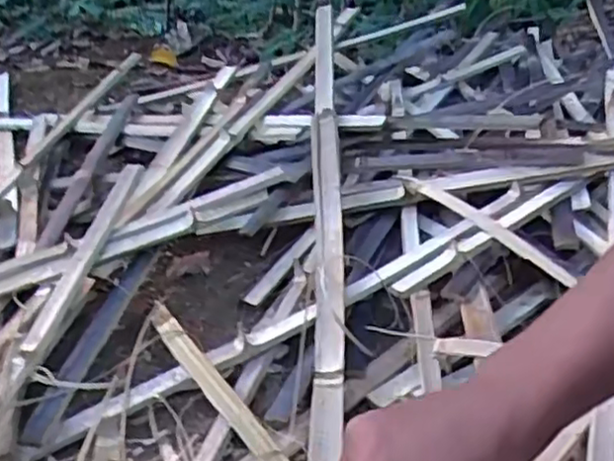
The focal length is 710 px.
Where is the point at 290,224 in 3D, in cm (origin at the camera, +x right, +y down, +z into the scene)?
(-2.6, -1.0, 108.6)

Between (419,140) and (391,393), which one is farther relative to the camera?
(419,140)

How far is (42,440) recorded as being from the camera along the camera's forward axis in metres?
0.802

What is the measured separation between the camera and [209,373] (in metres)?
0.849

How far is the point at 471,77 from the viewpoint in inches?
52.74

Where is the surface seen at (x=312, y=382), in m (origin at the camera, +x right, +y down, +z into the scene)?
(0.007, 0.180, 0.850)

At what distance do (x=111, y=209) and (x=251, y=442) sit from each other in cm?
43.7

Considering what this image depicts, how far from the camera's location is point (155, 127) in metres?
1.360

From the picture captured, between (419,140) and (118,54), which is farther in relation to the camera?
(118,54)

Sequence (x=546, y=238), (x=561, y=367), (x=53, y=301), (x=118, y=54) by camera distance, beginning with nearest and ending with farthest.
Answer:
(x=561, y=367) < (x=53, y=301) < (x=546, y=238) < (x=118, y=54)

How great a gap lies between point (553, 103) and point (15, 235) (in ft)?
2.993

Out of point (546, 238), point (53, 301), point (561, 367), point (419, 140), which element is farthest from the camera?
point (419, 140)

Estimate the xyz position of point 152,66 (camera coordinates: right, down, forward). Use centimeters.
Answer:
(-41.8, -44.4, 192.0)

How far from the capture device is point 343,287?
919mm

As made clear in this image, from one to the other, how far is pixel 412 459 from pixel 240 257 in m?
0.777

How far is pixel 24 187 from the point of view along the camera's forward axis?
4.024ft

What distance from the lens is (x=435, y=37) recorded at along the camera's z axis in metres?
1.394

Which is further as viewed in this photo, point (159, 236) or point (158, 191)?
point (158, 191)

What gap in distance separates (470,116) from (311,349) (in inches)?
16.89

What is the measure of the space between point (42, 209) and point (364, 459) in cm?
99.0

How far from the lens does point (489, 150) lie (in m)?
1.049

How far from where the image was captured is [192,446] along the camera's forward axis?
2.620 ft

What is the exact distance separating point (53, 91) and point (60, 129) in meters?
0.348
